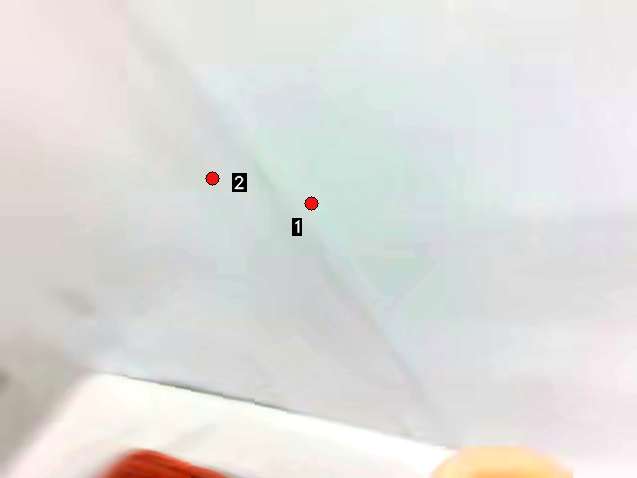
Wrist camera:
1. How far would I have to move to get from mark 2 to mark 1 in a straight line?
Around 5.5 cm
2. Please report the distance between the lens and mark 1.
Around 30.5 cm
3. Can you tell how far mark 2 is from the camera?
Around 31.7 cm
